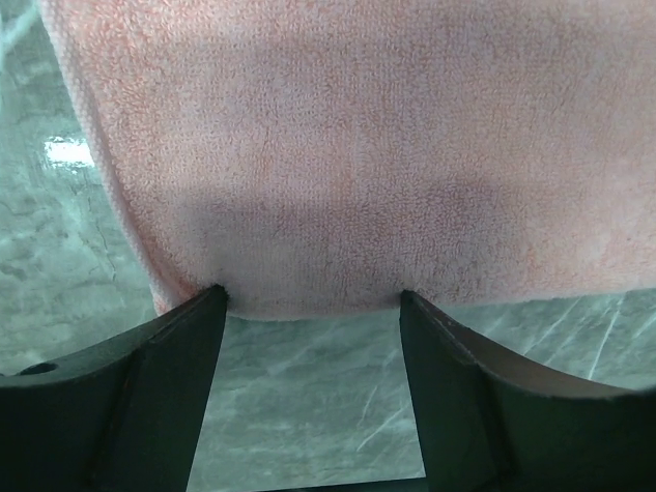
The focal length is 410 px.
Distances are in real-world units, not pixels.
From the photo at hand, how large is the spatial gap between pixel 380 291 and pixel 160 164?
9.1cm

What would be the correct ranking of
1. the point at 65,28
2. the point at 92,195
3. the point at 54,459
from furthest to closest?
the point at 92,195 > the point at 65,28 > the point at 54,459

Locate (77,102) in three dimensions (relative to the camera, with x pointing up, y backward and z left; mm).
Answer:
(42, -117, 73)

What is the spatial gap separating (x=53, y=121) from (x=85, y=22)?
0.03 m

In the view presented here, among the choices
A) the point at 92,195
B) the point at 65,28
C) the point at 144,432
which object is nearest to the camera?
the point at 144,432

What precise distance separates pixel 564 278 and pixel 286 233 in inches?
4.48

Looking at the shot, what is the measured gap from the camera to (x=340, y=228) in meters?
0.14

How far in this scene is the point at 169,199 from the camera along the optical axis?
0.13 metres

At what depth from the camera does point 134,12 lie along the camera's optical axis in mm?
108

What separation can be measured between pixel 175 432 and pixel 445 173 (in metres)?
0.11

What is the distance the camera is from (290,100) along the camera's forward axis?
0.12m

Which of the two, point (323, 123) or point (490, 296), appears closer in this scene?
point (323, 123)

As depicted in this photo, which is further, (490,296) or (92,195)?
(490,296)

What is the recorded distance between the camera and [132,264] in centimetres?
14.7

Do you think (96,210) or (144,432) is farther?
(96,210)

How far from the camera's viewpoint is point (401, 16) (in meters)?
0.11

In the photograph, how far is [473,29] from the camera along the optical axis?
11.4 cm

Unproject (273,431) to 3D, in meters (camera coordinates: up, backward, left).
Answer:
(-0.092, -0.201, 0.027)

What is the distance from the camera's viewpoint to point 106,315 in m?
0.16

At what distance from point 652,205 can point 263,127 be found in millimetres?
144

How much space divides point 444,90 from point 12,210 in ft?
0.47

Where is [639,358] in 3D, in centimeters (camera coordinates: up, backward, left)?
(-6.0, -21.4, -16.7)

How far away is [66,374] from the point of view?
0.07 metres
